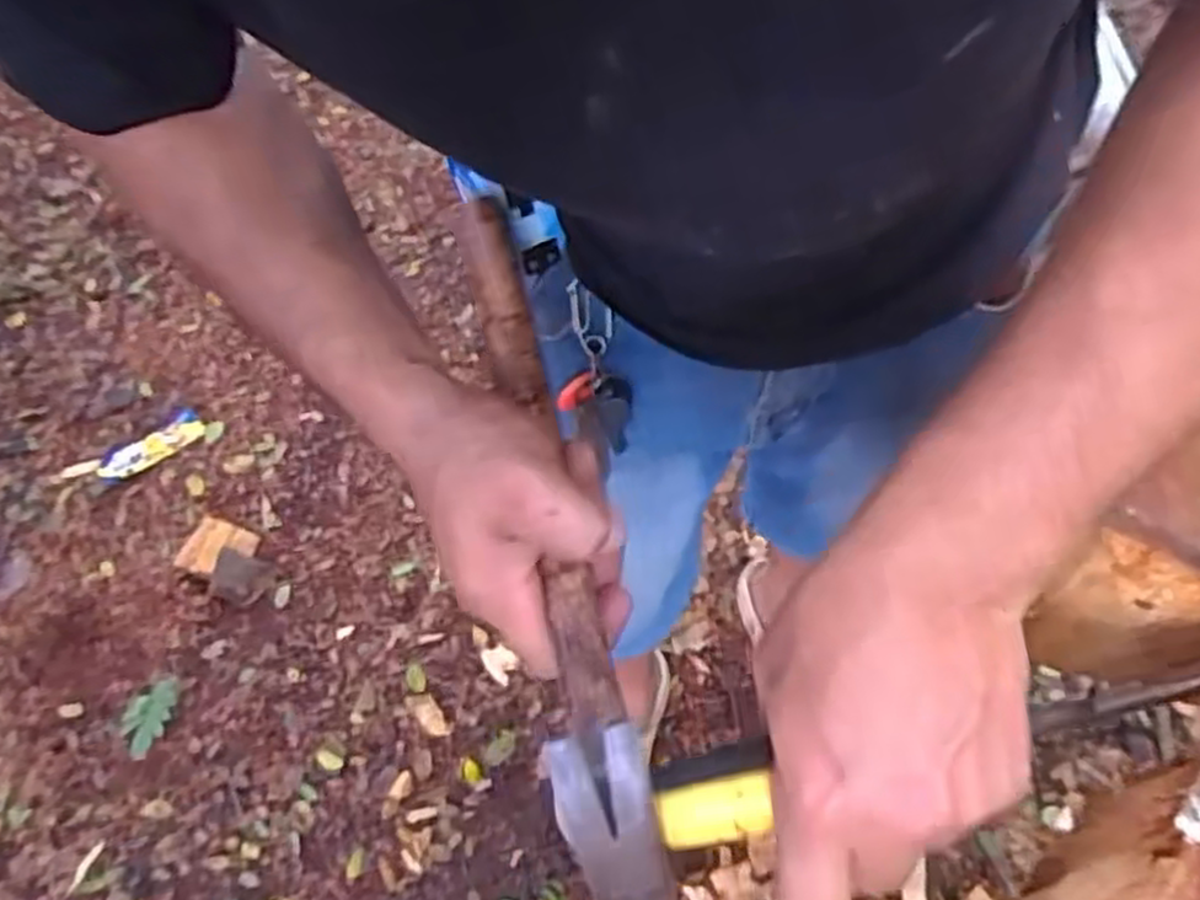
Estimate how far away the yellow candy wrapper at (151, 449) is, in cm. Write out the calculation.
Edge pixels: (99, 478), (200, 418)
True size ≈ 20.5 cm
Size in the image = √((200 − 99)² + (478 − 418)²) = 117 px
Focal length ≈ 900 px
Depth = focal length × true size ÷ size in the image = 900 × 20.5 ÷ 117 = 157.7 cm
